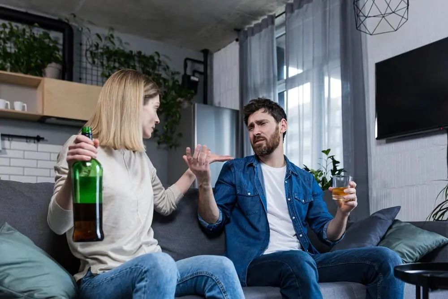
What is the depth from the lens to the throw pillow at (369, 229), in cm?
225.8
